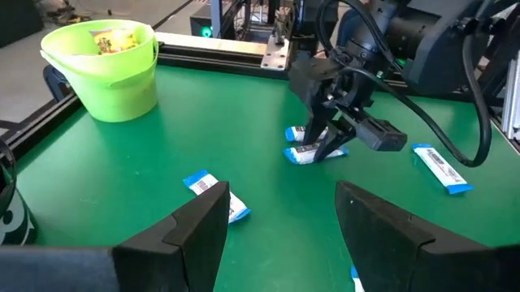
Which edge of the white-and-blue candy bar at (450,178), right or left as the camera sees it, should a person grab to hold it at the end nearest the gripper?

left

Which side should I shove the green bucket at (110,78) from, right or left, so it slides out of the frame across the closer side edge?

right

